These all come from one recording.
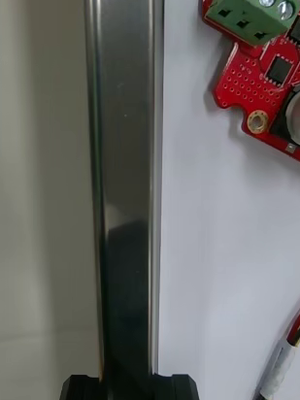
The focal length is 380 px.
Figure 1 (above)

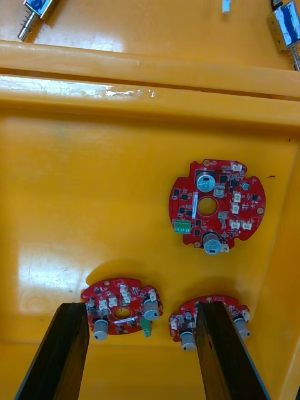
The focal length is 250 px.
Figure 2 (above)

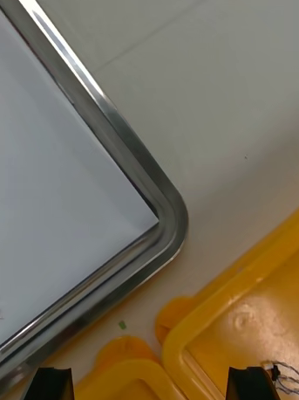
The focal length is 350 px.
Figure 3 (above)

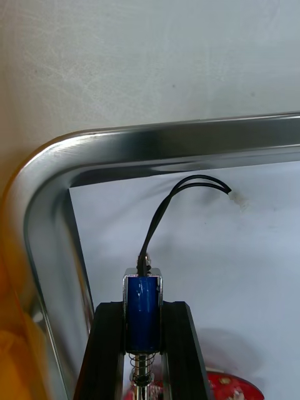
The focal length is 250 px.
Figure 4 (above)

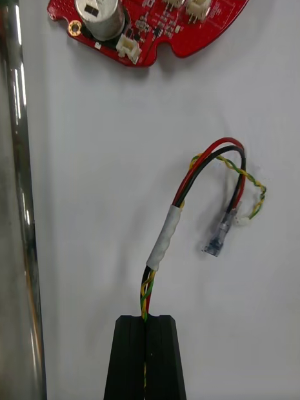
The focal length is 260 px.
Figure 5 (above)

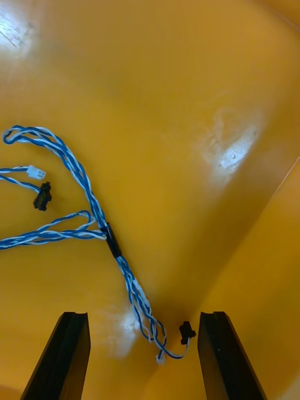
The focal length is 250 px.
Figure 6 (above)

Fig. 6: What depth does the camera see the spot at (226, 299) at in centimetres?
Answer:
approximately 14.0 cm
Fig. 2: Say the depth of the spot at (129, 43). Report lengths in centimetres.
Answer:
approximately 20.3 cm
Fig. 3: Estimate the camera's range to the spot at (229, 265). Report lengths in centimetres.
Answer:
approximately 31.9 cm
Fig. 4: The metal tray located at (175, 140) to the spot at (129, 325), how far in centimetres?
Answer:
approximately 7.2 cm
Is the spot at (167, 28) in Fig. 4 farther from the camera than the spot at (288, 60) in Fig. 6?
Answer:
nope
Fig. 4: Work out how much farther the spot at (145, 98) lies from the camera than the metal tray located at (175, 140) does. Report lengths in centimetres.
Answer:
approximately 2.2 cm
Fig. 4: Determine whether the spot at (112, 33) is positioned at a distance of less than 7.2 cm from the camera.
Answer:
nope
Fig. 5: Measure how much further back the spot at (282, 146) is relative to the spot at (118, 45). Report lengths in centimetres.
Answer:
approximately 2.9 cm
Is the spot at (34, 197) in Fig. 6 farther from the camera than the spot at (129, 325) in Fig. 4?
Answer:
yep
